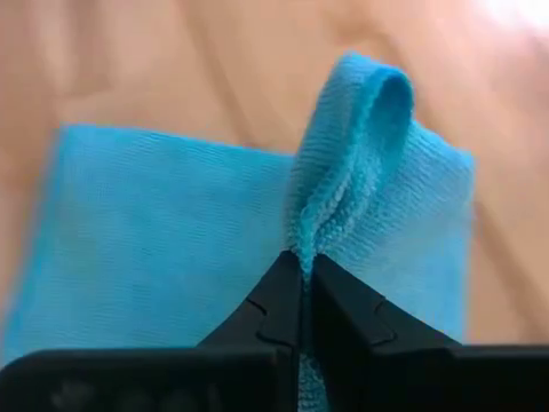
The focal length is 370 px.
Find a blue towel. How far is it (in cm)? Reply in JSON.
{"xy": [173, 212], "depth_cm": 20.6}
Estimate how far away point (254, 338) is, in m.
0.060
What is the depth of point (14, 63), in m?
0.231
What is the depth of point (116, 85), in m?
0.229
